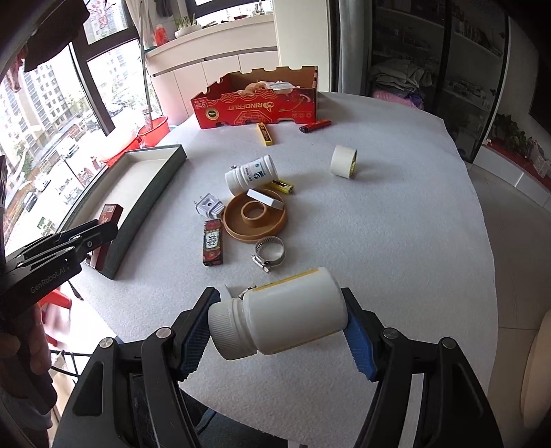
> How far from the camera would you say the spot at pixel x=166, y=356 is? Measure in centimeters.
6
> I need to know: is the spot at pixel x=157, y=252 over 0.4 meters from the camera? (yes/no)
No
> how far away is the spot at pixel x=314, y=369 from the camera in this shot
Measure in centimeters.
18
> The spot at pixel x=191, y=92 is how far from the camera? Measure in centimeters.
123
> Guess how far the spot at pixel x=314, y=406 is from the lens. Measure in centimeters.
15
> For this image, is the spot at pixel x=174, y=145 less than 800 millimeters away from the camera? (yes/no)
Yes
